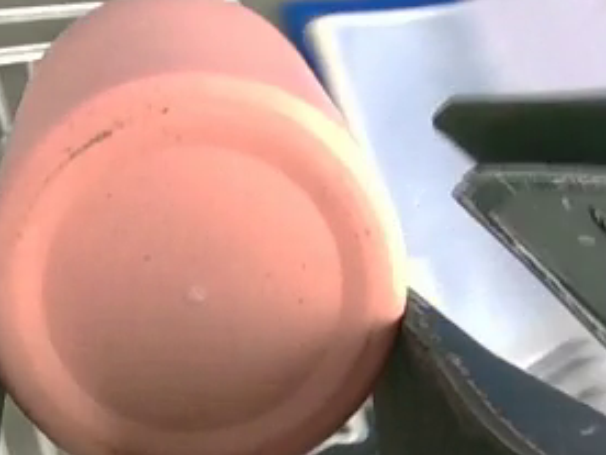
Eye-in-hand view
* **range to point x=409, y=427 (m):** 0.121
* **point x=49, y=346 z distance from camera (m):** 0.119
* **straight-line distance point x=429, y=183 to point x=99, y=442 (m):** 0.618
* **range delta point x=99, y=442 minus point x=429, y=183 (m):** -0.600
